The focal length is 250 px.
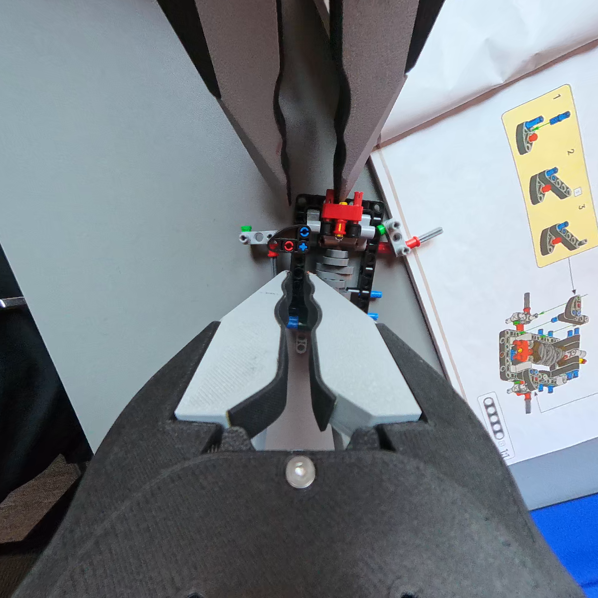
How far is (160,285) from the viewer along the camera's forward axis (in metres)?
0.180

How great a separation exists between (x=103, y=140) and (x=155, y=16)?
7.8 cm

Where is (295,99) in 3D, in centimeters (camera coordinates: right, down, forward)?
(-0.2, -12.3, 15.4)

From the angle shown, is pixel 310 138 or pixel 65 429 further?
pixel 65 429

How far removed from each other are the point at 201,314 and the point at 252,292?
42 millimetres

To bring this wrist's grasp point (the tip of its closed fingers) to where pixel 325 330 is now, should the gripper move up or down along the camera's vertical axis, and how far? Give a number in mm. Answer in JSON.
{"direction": "down", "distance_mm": 26}

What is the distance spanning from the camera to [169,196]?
0.168m

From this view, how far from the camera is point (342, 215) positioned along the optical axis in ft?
0.469

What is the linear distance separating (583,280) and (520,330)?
0.164 ft

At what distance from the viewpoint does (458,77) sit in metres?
0.138

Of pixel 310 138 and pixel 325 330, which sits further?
pixel 310 138

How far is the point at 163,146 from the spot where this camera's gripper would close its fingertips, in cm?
12.1

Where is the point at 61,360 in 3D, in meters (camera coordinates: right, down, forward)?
(-0.184, 0.048, 0.194)

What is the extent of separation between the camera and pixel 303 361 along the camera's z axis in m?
0.190

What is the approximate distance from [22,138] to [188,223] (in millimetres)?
116

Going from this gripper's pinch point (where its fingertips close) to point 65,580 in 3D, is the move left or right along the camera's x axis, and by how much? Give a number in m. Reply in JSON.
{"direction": "left", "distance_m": 0.034}

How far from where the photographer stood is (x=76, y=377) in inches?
7.74

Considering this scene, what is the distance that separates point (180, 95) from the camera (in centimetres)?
15.5

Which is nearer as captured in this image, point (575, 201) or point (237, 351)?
point (237, 351)

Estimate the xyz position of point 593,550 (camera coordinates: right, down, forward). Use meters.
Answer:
(0.209, 0.179, 0.178)

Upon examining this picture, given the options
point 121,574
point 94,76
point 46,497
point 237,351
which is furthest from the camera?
point 46,497

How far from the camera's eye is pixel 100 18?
148mm

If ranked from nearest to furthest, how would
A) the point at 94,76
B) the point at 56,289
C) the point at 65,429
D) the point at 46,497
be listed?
the point at 94,76 < the point at 56,289 < the point at 65,429 < the point at 46,497

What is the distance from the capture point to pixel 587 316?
17.5 centimetres

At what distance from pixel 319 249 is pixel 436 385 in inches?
4.49

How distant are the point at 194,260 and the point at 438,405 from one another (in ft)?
0.542

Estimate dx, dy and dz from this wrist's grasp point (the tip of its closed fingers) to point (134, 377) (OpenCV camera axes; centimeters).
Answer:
(-12.8, 7.5, 4.3)
